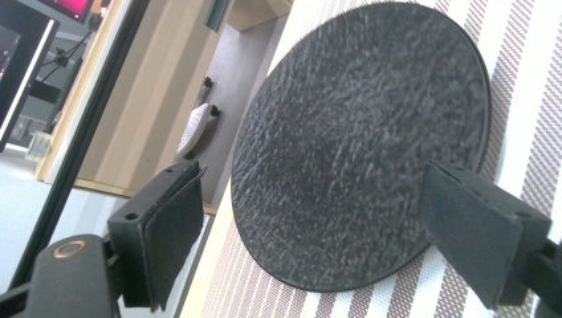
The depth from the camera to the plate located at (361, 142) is 0.199 meters.
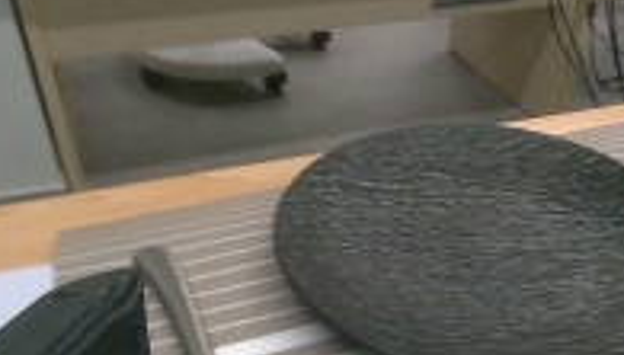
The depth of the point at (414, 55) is 2.157 meters.
